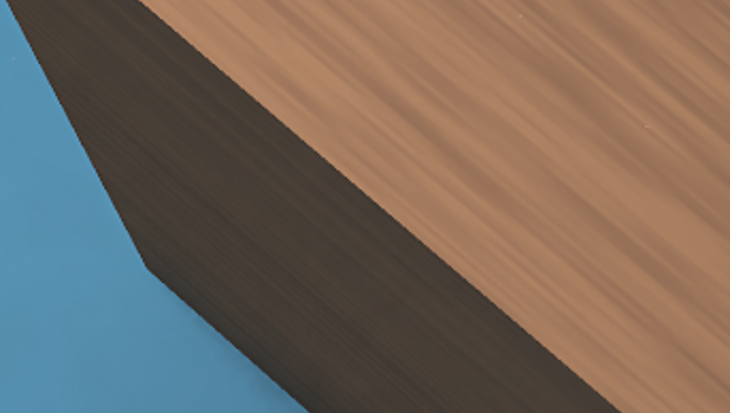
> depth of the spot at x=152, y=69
The depth is 31.1 centimeters.
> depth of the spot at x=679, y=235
The depth is 26.3 centimeters.
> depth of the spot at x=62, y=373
The depth is 84.5 centimeters.
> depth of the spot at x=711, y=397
The depth is 25.4 centimeters.
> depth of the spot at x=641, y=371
The depth is 25.4 centimeters.
